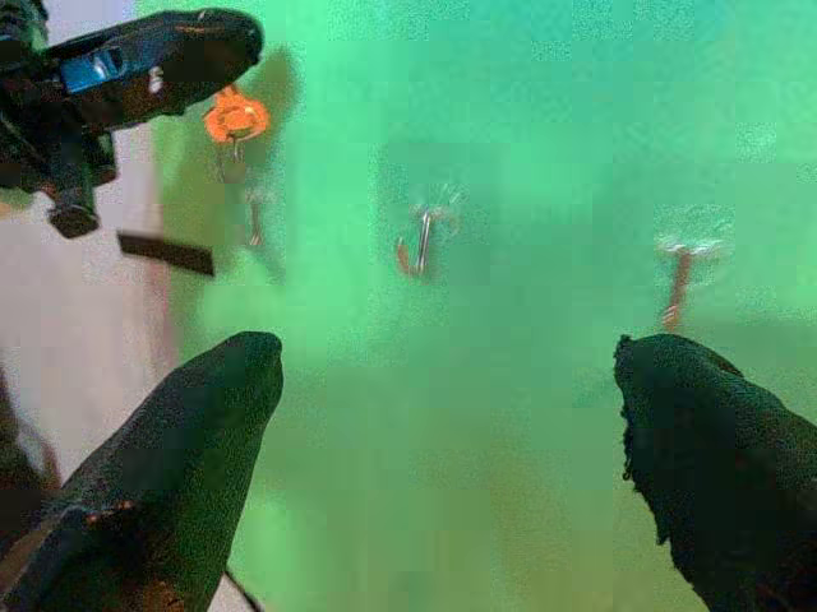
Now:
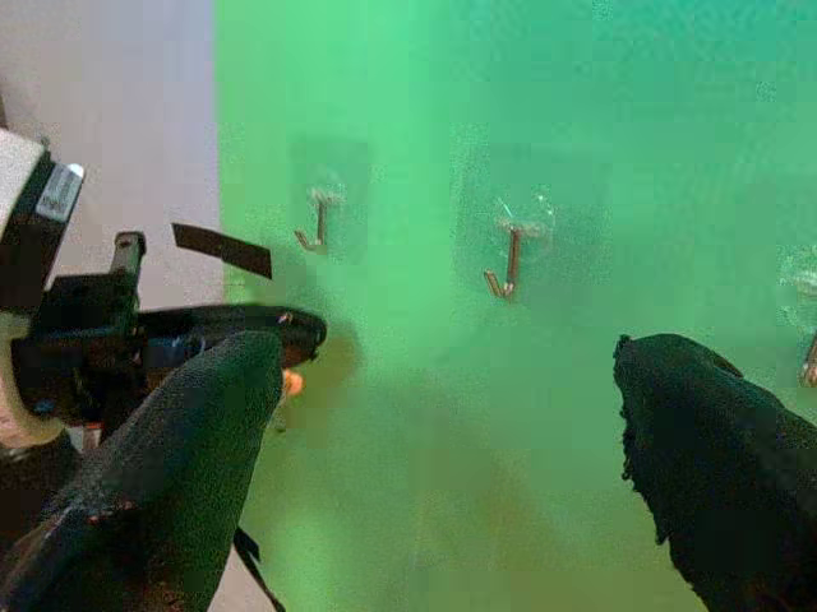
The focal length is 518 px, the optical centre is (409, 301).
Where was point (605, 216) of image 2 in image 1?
[501, 199]
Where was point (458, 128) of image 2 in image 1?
[371, 123]
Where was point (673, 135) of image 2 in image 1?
[550, 123]
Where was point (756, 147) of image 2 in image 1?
[616, 131]
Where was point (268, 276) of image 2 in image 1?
[209, 272]
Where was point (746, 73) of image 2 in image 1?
[602, 66]
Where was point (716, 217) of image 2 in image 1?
[591, 195]
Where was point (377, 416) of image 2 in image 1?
[318, 403]
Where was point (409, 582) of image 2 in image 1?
[359, 560]
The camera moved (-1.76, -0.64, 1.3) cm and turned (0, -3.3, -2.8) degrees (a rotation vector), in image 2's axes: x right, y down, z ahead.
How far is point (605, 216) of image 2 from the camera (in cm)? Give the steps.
Same point in image 1: (501, 199)
Lens distortion: small
Corrected for the turn = (501, 199) rotated by (0, 3.3, 2.8) degrees = (537, 203)
Disparity in x = 537 - 605 = -68 px
Pixels from centre = 537 - 409 = 128 px
Depth = (focal length · move right - pixels from centre · move ahead) / disparity = (518 · (-1.76) - 128 · 1.3) / (-68) = (-911.68 - 166.4) / (-68) = -1078.08 / (-68) = 15.9 cm
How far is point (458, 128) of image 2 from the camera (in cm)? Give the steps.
Same point in image 1: (371, 123)
Lens distortion: small
Corrected for the turn = (371, 123) rotated by (0, 3.3, 2.8) degrees = (410, 122)
Disparity in x = 410 - 458 = -48 px
Pixels from centre = 410 - 409 = 1 px
Depth = (focal length · move right - pixels from centre · move ahead) / disparity = (518 · (-1.76) - 1 · 1.3) / (-48) = (-911.68 - 1.3) / (-48) = -912.98 / (-48) = 19.0 cm
